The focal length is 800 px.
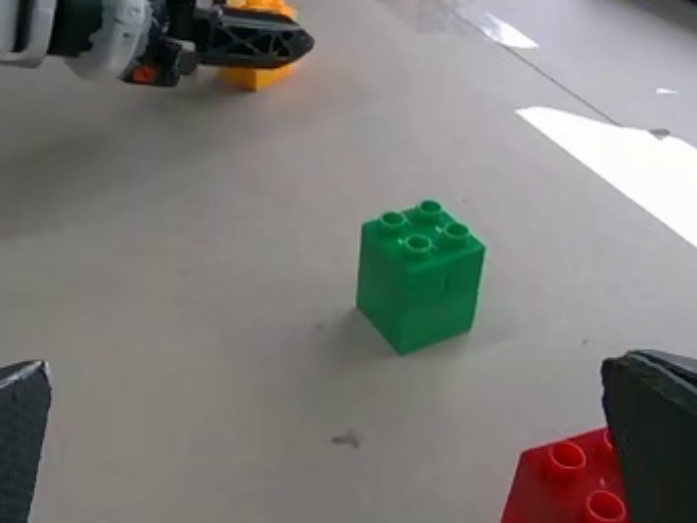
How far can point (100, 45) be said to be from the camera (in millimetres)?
342

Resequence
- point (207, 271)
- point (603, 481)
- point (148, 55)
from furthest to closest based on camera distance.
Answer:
point (148, 55)
point (207, 271)
point (603, 481)

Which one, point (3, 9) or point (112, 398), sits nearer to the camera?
point (112, 398)

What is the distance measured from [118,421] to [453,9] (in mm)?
371

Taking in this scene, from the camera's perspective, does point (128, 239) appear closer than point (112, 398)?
No

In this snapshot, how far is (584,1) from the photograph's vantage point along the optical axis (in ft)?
1.73

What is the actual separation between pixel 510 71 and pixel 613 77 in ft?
0.18

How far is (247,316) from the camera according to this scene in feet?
0.92

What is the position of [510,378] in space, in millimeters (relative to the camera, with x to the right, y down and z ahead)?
(52, 38, 261)

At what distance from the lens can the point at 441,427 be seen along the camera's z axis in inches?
9.62

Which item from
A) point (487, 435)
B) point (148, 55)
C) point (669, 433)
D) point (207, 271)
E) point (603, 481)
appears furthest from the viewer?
point (148, 55)

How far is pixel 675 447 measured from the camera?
0.09 meters

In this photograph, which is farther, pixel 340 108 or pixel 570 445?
pixel 340 108

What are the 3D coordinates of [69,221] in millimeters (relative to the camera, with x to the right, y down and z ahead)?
(-116, -17, 320)

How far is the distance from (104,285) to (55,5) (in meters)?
0.12

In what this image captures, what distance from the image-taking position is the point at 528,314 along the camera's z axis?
0.940 feet

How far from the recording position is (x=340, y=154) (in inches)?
14.53

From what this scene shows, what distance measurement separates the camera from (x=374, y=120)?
0.40 metres

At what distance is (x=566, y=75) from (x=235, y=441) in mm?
298

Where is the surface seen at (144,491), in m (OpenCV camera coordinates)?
(-0.058, 0.066, 0.219)

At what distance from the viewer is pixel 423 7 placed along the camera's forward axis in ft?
1.69

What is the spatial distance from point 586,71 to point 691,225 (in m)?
0.14

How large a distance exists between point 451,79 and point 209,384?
24.8cm
